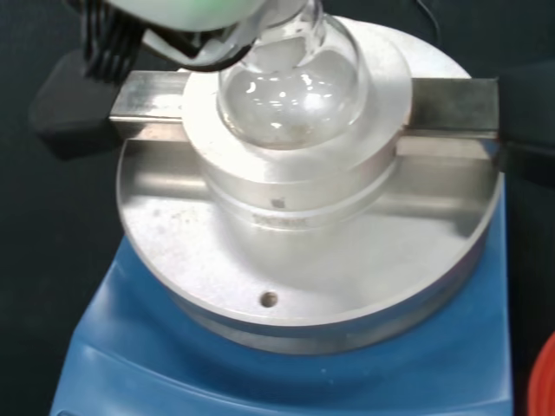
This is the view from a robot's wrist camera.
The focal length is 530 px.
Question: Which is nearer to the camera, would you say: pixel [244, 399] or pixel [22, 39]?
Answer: Going with pixel [244, 399].

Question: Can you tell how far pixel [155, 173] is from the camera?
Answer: About 20.3cm.

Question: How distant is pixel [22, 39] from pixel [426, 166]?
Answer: About 35.0cm, straight-line.

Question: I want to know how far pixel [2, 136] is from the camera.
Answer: Maybe 35.2cm.

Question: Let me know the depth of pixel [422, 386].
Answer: 17.9cm or so.

